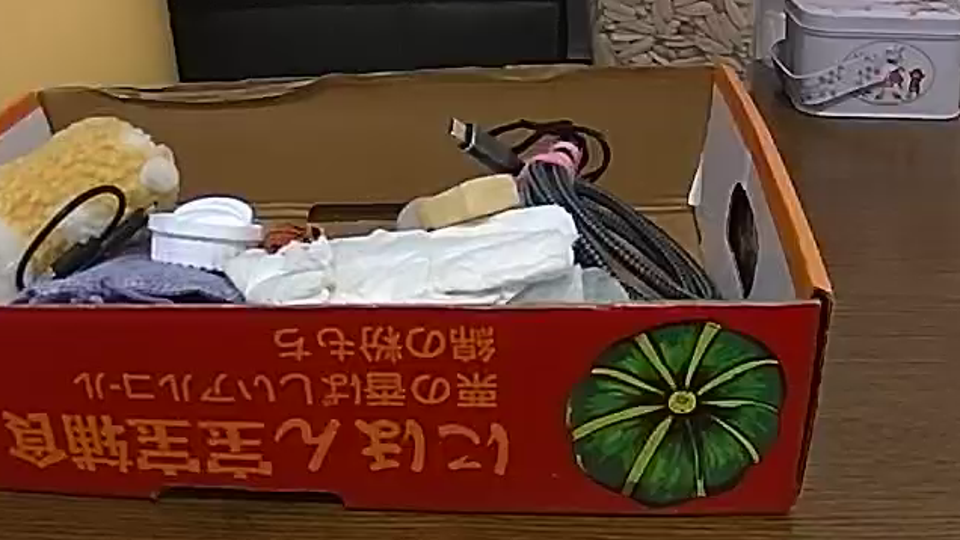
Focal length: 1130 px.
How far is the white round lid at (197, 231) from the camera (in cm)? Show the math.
Real size ≈ 3.9 cm
Edges: (149, 224), (259, 240)
Size in the image = √((259 − 149)² + (240 − 224)²) = 111 px
Distance from the camera = focal length × real size / size in the image = 1130 × 3.9 / 111 = 39.7 cm
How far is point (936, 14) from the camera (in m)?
0.580
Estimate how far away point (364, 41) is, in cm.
67.7
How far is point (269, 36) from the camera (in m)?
0.691
